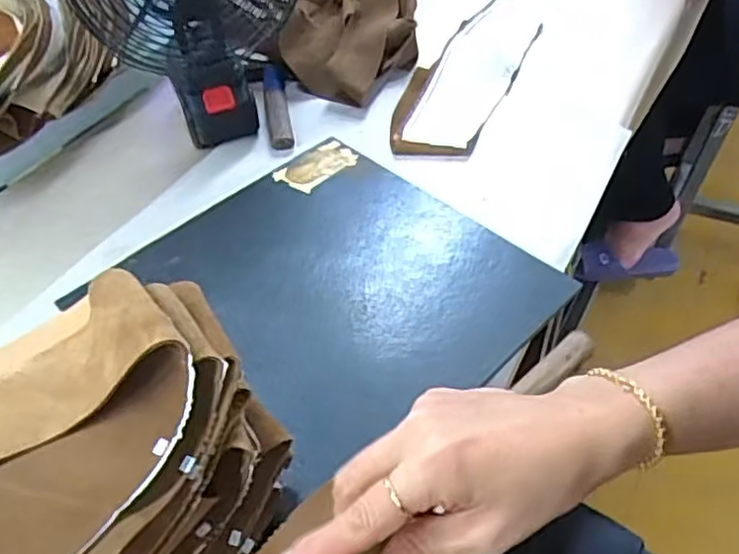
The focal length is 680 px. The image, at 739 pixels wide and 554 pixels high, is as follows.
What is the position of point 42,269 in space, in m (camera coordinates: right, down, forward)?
(-0.300, -0.007, 0.631)

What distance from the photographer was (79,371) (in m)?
0.376

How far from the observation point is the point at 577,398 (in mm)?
320

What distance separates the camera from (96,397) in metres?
0.352

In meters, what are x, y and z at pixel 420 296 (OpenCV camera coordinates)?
(0.042, 0.015, 0.549)

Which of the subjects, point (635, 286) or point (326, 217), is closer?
point (326, 217)

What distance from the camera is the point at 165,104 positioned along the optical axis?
0.754m

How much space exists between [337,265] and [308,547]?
31.3cm

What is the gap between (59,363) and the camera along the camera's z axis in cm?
38.4

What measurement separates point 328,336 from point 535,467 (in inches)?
10.69

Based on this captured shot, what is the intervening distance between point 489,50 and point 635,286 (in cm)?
85.0

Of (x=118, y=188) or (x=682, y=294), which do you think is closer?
(x=118, y=188)

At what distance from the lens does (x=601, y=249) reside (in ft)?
4.472

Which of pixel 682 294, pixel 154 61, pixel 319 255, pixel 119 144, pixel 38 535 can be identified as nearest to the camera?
pixel 38 535

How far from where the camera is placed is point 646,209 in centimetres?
132.5

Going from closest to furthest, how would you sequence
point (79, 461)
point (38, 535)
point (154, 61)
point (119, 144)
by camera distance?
1. point (38, 535)
2. point (79, 461)
3. point (154, 61)
4. point (119, 144)

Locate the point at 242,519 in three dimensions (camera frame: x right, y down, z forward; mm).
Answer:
(-71, 136, 390)

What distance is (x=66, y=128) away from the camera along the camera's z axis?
72.0 cm

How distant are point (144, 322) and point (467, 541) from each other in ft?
0.622

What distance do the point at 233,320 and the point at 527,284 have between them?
23.7 centimetres

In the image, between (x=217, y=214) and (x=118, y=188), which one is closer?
(x=217, y=214)

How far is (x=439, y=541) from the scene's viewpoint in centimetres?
29.8

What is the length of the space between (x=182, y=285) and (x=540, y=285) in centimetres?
28.5
